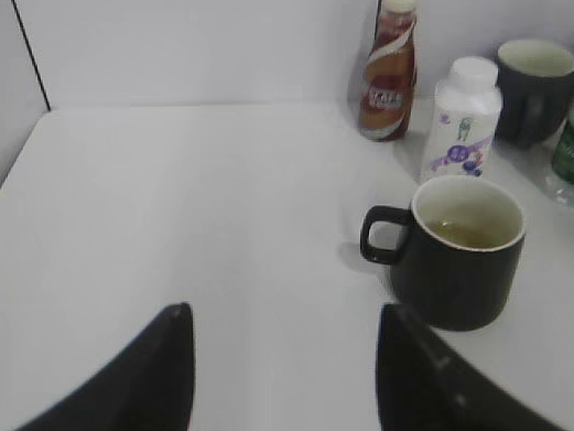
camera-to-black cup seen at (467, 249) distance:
37 cm
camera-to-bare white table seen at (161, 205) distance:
53 cm
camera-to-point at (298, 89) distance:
66 cm
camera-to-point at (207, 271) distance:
46 cm
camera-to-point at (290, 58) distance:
63 cm
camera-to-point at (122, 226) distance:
51 cm
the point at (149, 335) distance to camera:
10 cm
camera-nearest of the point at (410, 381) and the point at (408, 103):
the point at (410, 381)
